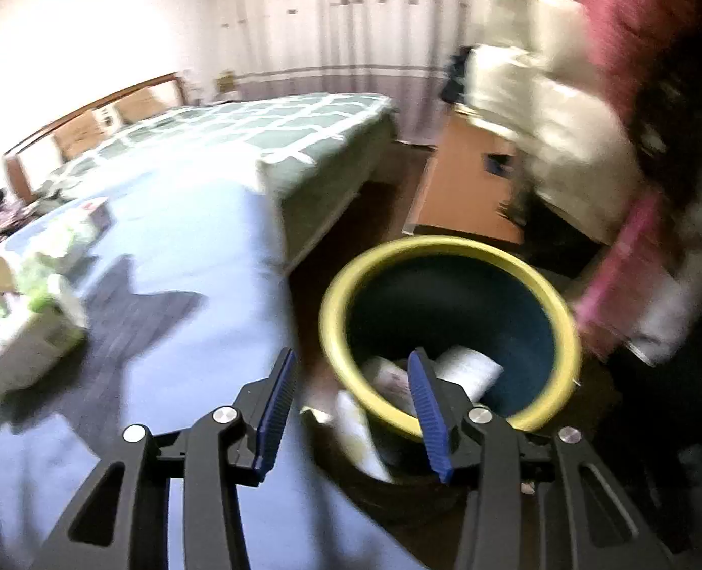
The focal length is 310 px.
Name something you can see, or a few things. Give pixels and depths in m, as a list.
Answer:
- orange wooden cabinet [465,186]: 0.725 m
- white packet [470,363]: 0.330 m
- blue-covered table [192,232]: 0.288 m
- white bottle [384,371]: 0.326 m
- small red-and-white box [97,209]: 0.296 m
- yellow-rimmed dark bin [530,273]: 0.291 m

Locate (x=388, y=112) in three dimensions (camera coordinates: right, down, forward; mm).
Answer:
(241, -1107, 1775)

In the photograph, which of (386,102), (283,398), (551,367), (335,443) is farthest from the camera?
(386,102)

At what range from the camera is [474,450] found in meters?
0.066

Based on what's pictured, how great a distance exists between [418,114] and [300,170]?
2060 millimetres

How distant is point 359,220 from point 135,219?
1.548 metres

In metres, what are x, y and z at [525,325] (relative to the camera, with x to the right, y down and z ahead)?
(0.191, 0.045, 0.299)

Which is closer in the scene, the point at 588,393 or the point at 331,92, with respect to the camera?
the point at 588,393

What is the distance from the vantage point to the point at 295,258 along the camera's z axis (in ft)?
3.508

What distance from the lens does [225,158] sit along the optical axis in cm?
41.6

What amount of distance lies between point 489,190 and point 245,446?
79.6cm

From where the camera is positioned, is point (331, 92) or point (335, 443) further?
point (331, 92)

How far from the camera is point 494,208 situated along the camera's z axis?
637 millimetres

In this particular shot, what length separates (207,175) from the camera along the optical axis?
38.7 centimetres

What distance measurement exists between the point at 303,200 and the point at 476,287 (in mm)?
798

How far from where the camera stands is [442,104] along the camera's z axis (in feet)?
7.575

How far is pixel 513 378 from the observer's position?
308mm

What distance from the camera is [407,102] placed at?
7.898ft
